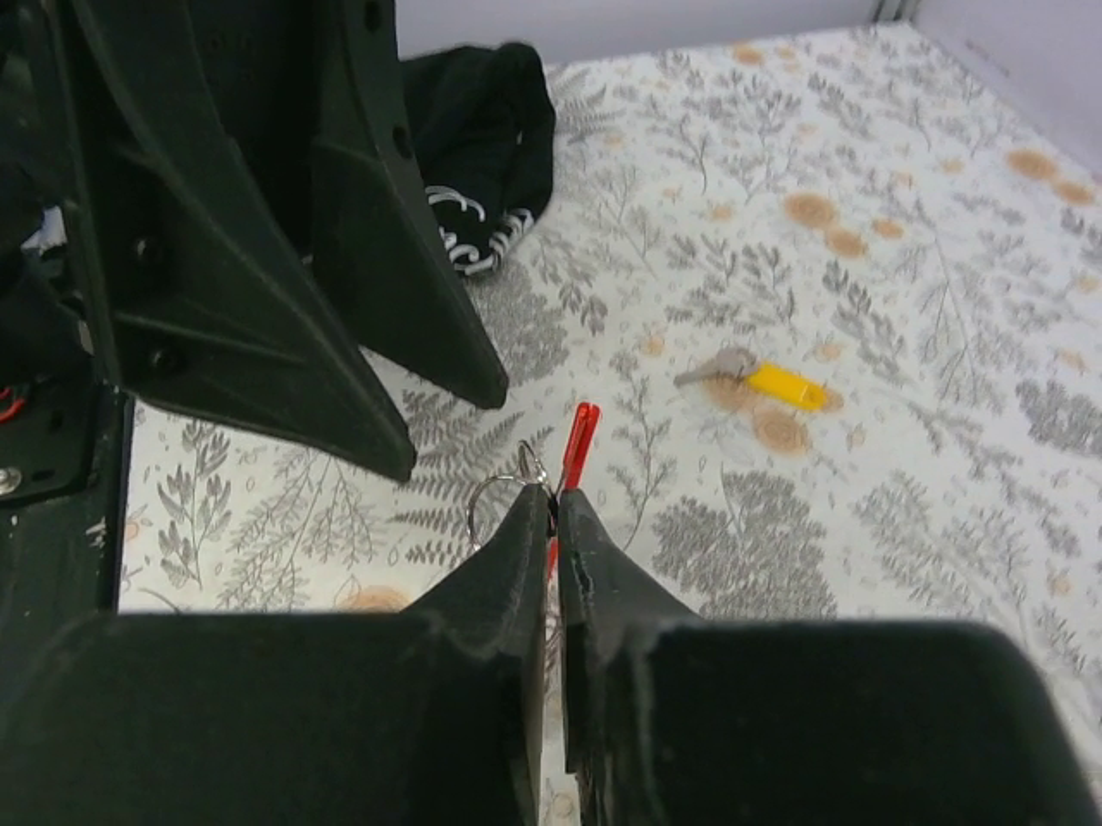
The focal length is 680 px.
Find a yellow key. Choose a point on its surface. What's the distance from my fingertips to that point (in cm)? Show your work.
Where the fingertips would meet: pixel (553, 505), depth ≈ 14.9 cm
Yellow key: pixel (770, 379), depth ≈ 39.0 cm
Ahead = object depth - fingertip depth = 39.0 - 14.9 = 24.1 cm
Right of the fingertips ≈ 12.4 cm
Down from the fingertips ≈ -4.3 cm
Total distance = √(ahead² + right² + down²) = √(24.1² + 12.4² + (-4.3)²) = 27.4 cm
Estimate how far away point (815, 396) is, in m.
0.387
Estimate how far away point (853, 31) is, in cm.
64.7
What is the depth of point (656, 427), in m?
0.375
